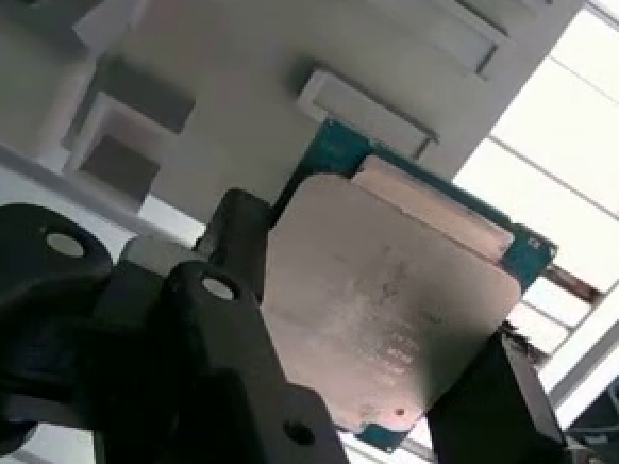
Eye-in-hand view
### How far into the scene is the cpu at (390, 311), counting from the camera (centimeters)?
Somewhere near 14.2 centimeters.

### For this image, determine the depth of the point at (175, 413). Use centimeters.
Roughly 9.3 centimeters.

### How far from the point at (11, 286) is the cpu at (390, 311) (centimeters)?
Approximately 6.8 centimeters.

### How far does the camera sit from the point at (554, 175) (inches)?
About 14.4 inches from the camera.

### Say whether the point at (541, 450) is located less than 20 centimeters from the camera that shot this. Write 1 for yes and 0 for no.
1

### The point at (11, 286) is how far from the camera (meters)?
That's 0.092 meters.

